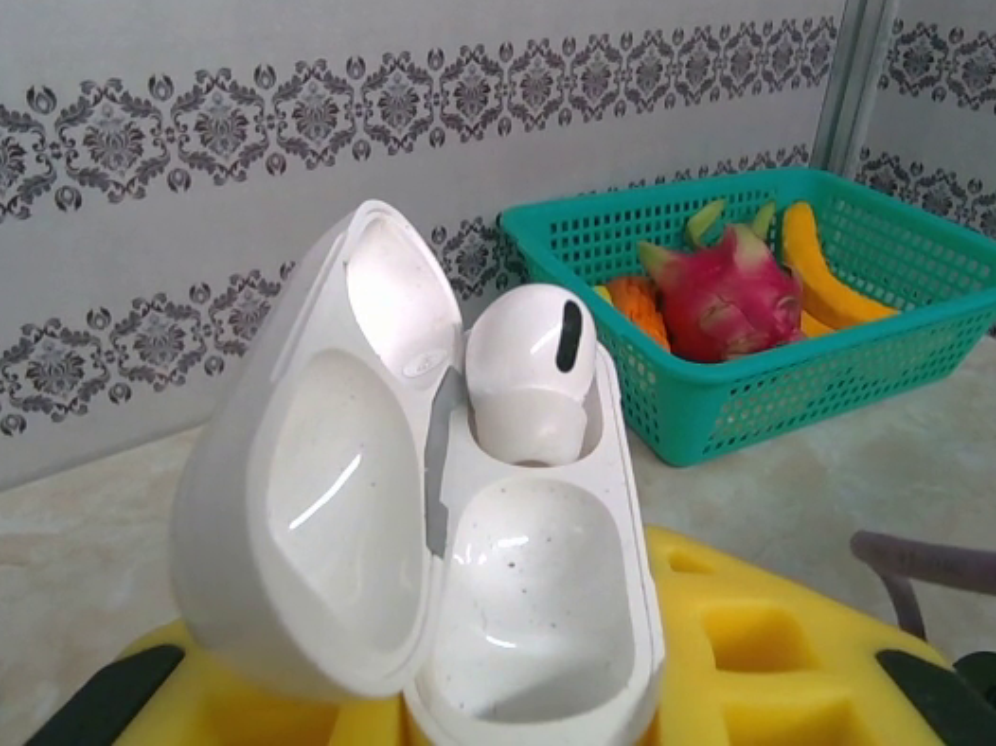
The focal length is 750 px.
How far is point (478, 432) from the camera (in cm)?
8.1
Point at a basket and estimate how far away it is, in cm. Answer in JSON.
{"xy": [947, 277], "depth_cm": 60.5}
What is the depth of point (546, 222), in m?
0.618
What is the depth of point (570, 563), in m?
0.068
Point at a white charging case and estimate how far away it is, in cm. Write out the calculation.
Position in the image: (364, 557)
Opposite edges: (230, 393), (662, 633)
Span in pixels = √((662 − 230)² + (633 − 393)²) = 494 px
True span ≈ 4.0 cm
Depth = focal length × true span ÷ span in pixels = 750 × 4.0 ÷ 494 = 6.1 cm
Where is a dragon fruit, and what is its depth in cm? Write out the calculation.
Position in the image: (729, 301)
Opposite edges: (660, 307), (787, 274)
Span in pixels = √((787 − 660)² + (307 − 274)²) = 131 px
True span ≈ 9.5 cm
Depth = focal length × true span ÷ span in pixels = 750 × 9.5 ÷ 131 = 54.4 cm
